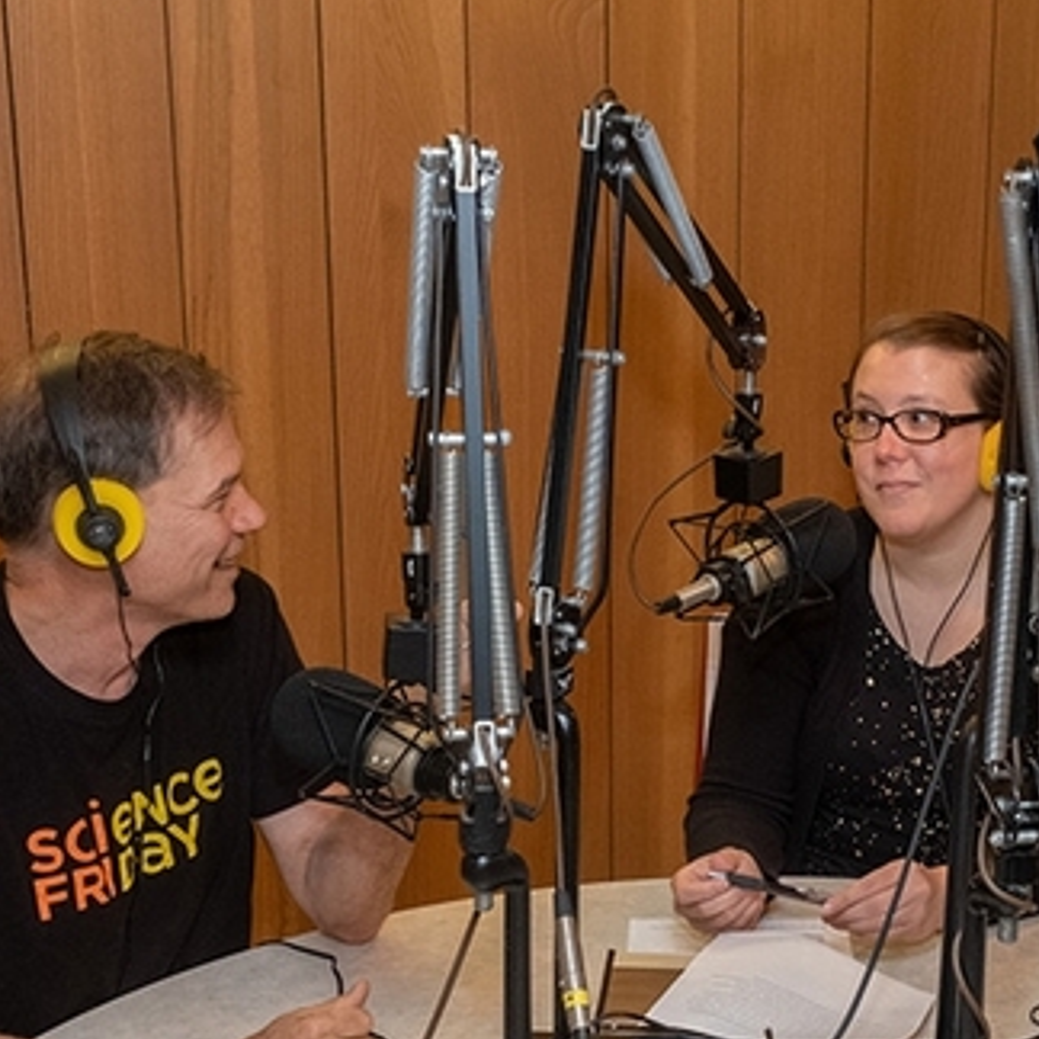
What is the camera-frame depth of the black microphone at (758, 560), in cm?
199.3
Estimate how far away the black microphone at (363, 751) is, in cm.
166.6
